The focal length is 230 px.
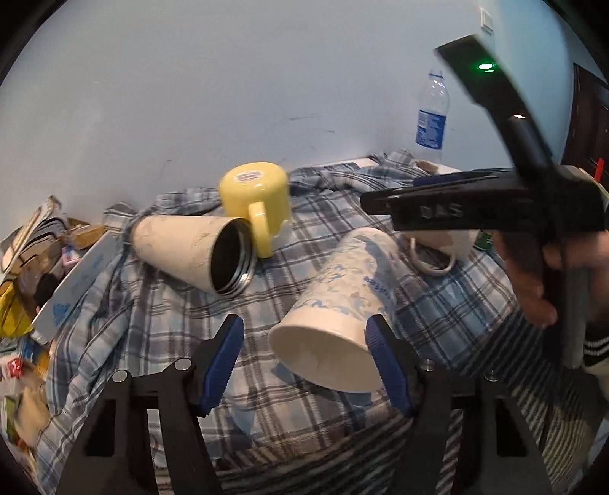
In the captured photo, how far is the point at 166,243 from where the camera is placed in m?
0.216

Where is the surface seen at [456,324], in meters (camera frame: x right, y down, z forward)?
(0.158, 0.070, 0.197)

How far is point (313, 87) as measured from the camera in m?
0.362

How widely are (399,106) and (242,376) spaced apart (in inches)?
24.07

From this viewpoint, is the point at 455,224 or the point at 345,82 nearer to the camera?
the point at 455,224

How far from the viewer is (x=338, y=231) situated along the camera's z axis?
314 millimetres

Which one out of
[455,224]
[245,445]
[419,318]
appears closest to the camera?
[455,224]

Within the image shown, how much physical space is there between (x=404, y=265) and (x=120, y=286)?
0.367 meters

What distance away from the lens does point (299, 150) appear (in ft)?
1.465

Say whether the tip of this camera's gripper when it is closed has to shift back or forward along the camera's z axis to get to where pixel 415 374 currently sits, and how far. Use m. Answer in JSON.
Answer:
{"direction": "back", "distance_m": 0.063}

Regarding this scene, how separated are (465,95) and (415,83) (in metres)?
0.247

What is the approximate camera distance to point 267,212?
25.5 centimetres

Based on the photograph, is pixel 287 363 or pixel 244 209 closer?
pixel 287 363

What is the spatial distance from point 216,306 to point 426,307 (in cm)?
22.2

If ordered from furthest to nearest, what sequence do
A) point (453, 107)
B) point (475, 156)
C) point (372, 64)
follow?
point (475, 156)
point (453, 107)
point (372, 64)

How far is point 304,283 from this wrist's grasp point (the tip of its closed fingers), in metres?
0.124

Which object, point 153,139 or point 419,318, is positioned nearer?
point 419,318

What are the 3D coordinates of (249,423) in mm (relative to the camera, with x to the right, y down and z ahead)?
(-42, 129, 144)

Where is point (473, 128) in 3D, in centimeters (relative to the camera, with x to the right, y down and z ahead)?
(60.0, -45.2, 56.9)

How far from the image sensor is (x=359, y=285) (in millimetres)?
144

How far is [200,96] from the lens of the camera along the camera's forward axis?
30.0cm

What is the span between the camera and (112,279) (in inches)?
9.27

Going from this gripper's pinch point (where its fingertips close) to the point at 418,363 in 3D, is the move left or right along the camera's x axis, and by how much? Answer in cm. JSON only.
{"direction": "right", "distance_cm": 4.3}

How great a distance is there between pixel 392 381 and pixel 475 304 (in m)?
0.213

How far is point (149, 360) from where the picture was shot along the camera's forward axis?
184 millimetres

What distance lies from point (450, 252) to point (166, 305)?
1.073 feet

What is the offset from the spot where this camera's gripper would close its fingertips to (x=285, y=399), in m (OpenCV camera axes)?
(-0.015, 0.081, 0.034)
